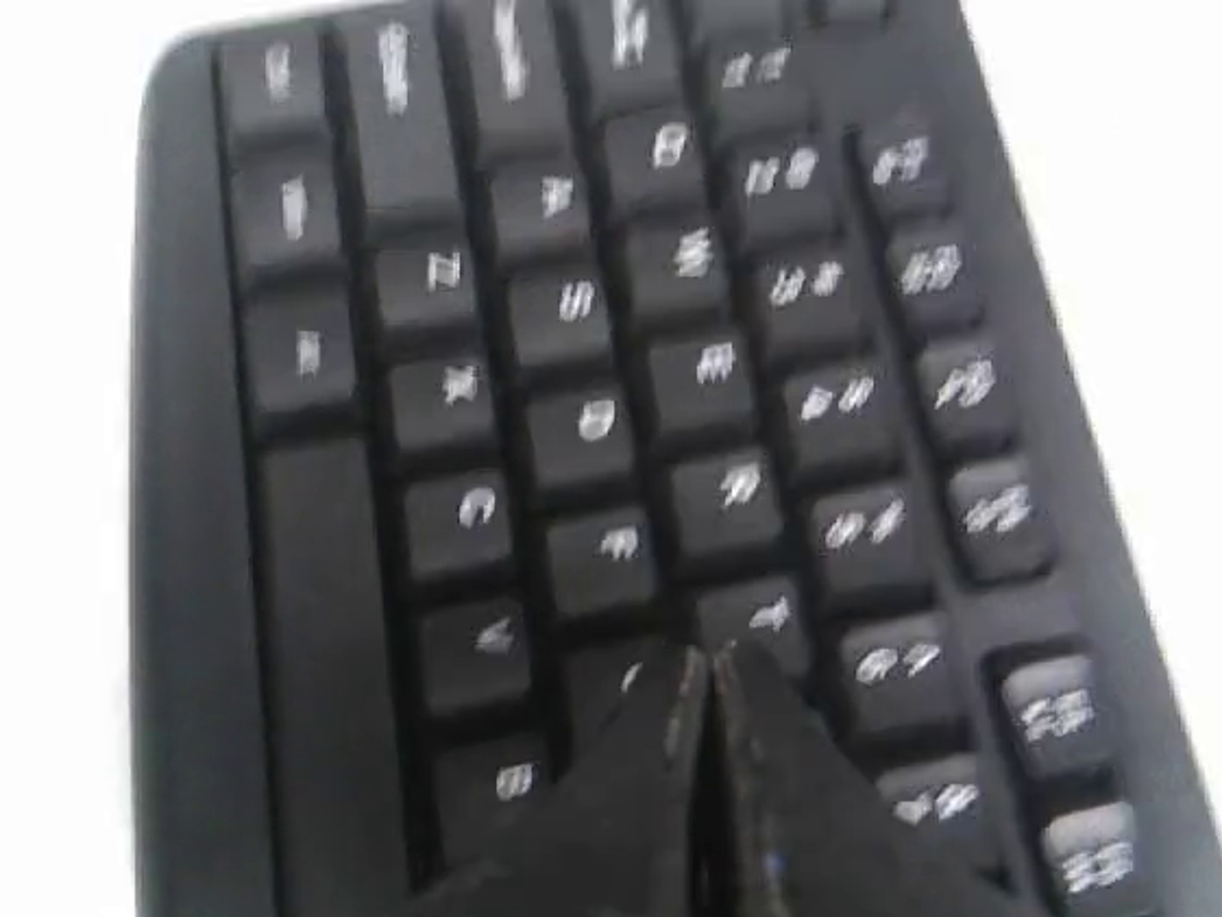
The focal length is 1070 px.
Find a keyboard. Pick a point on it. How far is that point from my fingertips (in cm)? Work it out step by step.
Where the fingertips would meet: pixel (708, 781), depth: about 12.0 cm
Keyboard: pixel (582, 332), depth: about 15.8 cm
Forward = object depth - fingertip depth = 15.8 - 12.0 = 3.8 cm
Right of the fingertips: about -1.8 cm
Down from the fingertips: about -5.5 cm
Straight-line distance = sqrt(forward^2 + right^2 + down^2) = sqrt(3.8^2 + (-1.8)^2 + (-5.5)^2) = 6.9 cm
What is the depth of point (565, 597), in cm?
14.7
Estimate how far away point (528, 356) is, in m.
0.157
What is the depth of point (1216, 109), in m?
0.196
